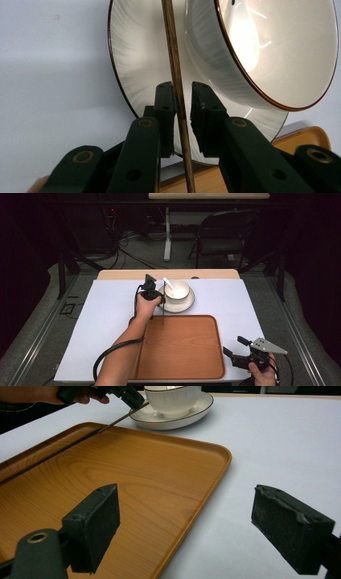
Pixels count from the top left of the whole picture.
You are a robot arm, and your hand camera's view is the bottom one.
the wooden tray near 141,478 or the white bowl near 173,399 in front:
wooden tray
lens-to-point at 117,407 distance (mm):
532
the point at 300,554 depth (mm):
65
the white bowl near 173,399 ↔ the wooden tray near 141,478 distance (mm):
168
